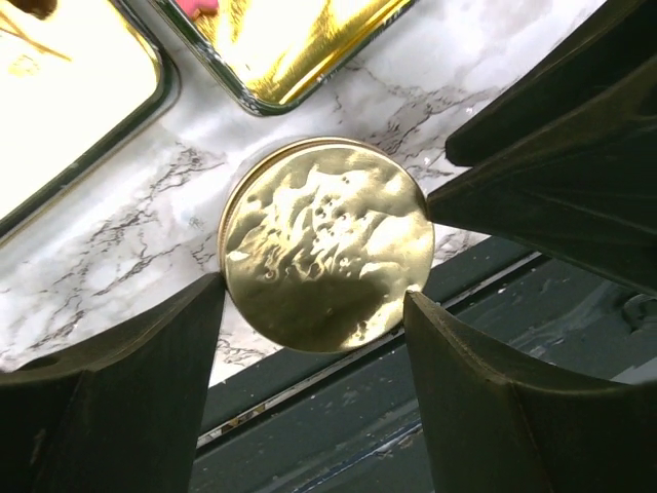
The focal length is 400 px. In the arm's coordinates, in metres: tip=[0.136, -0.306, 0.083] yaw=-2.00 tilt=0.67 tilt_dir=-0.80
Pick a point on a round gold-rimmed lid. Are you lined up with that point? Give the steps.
Round gold-rimmed lid: pixel (326, 228)
Where the gripper would land if lowered vertically: (314, 302)
Gap right in the image: about 0.005 m
Gap up in the image: about 0.028 m
Image right, in the arm's axes = (cos(yaw), sin(yaw)) = (cos(-2.00), sin(-2.00)) = (-0.416, -0.909)
Image up, in the arm's axes = (-sin(yaw), cos(yaw)) = (0.909, -0.416)
Move = gap right * image right + gap up * image up = 0.005 * (-0.416, -0.909) + 0.028 * (0.909, -0.416) = (0.023, -0.016) m
Target = tip + move = (0.136, -0.306) + (0.023, -0.016) = (0.159, -0.322) m
Distance to move = sqrt(0.023^2 + (-0.016)^2) = 0.028 m
Lined up (within 0.02 m)? 0.028 >= 0.02, so no
